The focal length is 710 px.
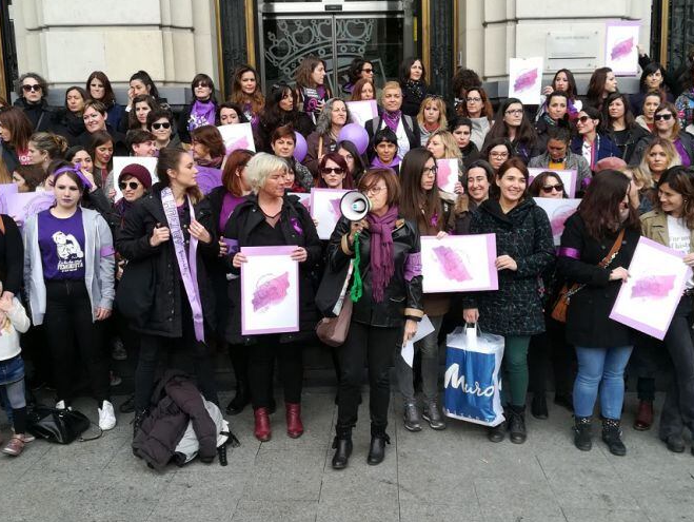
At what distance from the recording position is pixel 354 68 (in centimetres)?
804

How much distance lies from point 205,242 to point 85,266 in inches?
42.2

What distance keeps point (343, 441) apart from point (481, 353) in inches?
46.1

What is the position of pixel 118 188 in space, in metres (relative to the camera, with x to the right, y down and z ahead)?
(-1.91, -0.61, 5.92)

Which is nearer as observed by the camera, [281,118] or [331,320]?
[331,320]

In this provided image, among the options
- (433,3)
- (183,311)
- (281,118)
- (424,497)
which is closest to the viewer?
(424,497)

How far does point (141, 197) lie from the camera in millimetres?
5139

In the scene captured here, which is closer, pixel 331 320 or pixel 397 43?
pixel 331 320

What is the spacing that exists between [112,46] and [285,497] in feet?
22.3

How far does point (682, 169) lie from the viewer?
4.95 metres

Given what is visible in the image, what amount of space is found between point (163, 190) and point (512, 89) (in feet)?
15.3

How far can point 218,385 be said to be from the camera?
635cm

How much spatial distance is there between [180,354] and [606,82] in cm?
542

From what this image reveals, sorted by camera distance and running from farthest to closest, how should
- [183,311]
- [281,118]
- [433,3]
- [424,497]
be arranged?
1. [433,3]
2. [281,118]
3. [183,311]
4. [424,497]

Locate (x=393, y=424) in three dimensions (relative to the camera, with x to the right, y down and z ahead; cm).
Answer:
(36, 128, 555)

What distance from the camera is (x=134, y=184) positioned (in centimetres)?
548

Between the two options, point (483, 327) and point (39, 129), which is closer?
point (483, 327)

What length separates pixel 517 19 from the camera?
9249 millimetres

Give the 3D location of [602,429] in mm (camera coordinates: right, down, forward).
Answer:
(1893, 1245, 5201)

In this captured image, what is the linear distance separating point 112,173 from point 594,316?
13.8 ft

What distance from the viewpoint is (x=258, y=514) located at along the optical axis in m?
4.27

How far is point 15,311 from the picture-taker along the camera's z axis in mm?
5124

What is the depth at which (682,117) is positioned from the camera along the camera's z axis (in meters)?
7.74
